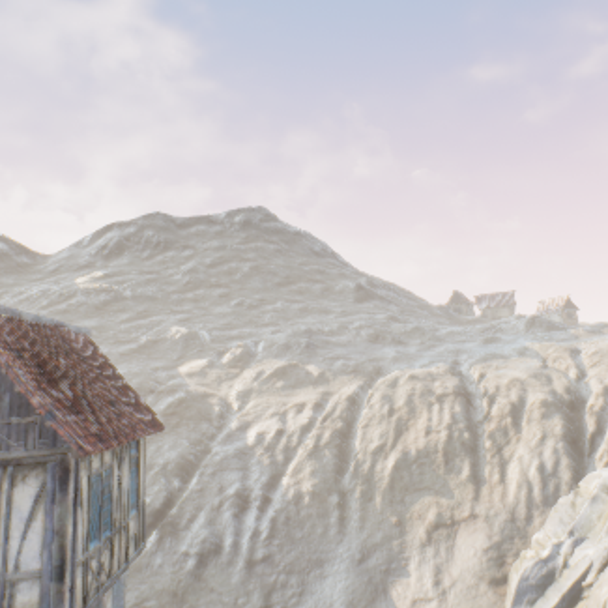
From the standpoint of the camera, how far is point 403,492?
40141mm

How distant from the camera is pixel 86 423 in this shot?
12990 millimetres

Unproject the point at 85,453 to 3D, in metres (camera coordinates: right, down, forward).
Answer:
(-3.91, 2.59, 11.60)

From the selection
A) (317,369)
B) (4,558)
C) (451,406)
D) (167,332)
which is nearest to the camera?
(4,558)

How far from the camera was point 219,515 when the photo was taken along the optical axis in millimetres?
39438

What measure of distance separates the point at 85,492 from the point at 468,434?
116 ft

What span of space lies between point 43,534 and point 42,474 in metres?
1.01

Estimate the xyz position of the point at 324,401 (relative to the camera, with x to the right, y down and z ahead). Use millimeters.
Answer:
(1949, 8108, 54417)

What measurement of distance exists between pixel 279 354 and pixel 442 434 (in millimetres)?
26735

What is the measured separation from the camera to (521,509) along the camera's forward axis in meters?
36.2

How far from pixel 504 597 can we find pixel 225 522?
16243 mm

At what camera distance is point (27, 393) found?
11.8 metres

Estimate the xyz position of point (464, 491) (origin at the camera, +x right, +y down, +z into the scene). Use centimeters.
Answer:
(1007, 1125, 3908)

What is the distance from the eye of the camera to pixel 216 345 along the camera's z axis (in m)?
72.7

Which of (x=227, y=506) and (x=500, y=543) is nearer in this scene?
(x=500, y=543)

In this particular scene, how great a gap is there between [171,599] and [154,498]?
27.6ft

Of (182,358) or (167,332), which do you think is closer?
(182,358)

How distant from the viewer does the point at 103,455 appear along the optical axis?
14.1m

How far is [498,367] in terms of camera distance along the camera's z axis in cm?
5445

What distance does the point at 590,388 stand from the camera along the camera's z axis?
47482 mm

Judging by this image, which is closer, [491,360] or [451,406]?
[451,406]

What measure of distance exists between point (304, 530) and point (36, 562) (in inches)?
1096

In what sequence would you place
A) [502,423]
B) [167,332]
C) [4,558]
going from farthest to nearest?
[167,332], [502,423], [4,558]
